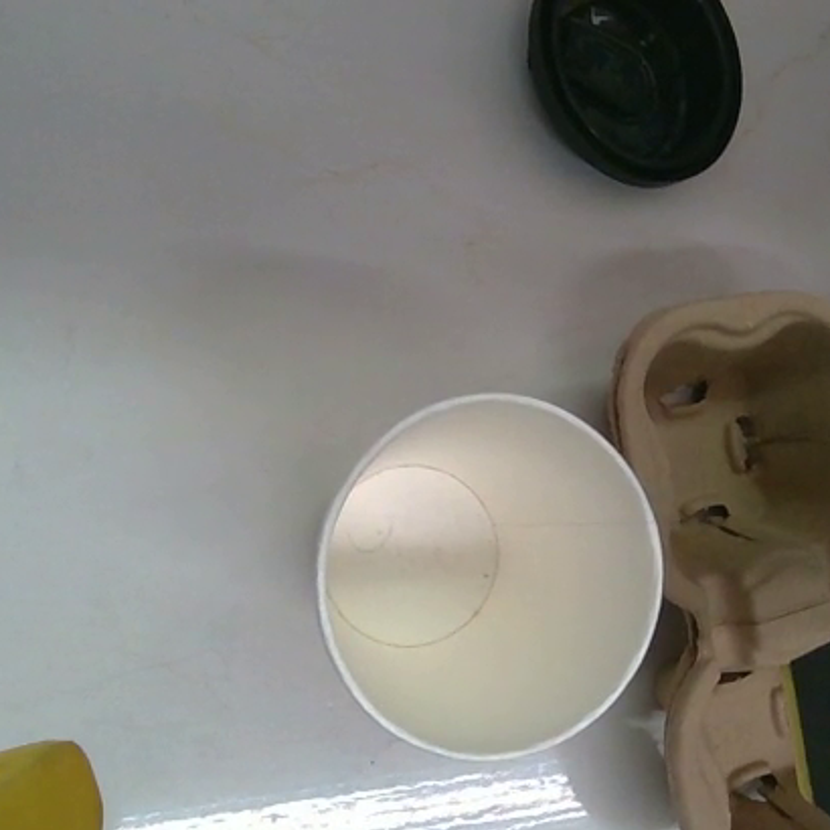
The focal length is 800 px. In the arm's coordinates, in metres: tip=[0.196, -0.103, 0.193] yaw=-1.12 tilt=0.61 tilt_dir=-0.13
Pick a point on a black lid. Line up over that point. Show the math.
Black lid: at (634, 75)
Spot straight below the gripper: (349, 661)
Gap right in the picture ≈ 0.124 m
Gap up in the picture ≈ 0.200 m
Picture right, in the arm's axes = (cos(yaw), sin(yaw)) = (cos(-1.12), sin(-1.12)) = (0.436, -0.900)
Picture up, in the arm's axes = (-sin(yaw), cos(yaw)) = (0.900, 0.436)
Move = gap right · picture right + gap up · picture up = 0.124 · (0.436, -0.900) + 0.200 · (0.900, 0.436) = (0.234, -0.024) m
New position = tip + move = (0.196, -0.103) + (0.234, -0.024) = (0.430, -0.127) m
Length of the move = √(0.234² + (-0.024)²) = 0.235 m
Lined up to begin with (within 0.02 m)? 0.235 ≥ 0.02, so no
